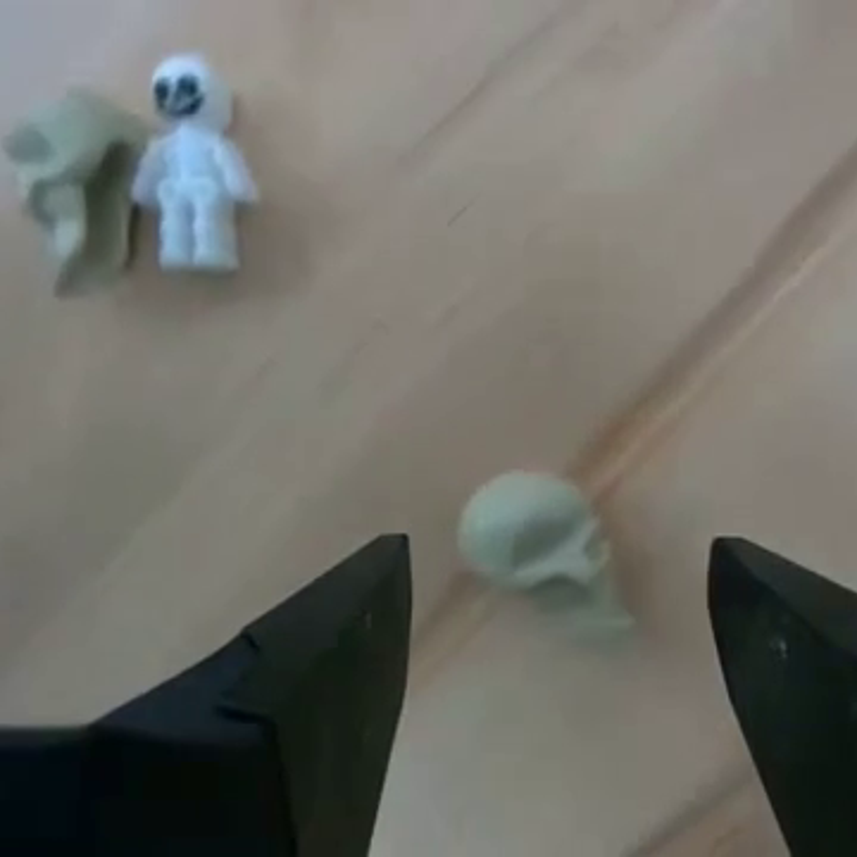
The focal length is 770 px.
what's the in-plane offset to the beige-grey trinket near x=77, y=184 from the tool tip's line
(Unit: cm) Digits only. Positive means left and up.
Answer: [7.9, 5.1]
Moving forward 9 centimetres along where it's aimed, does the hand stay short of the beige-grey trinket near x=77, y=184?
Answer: no
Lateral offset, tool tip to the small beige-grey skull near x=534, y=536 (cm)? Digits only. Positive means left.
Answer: 0.4
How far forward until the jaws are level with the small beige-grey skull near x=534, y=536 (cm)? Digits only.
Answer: 1.2
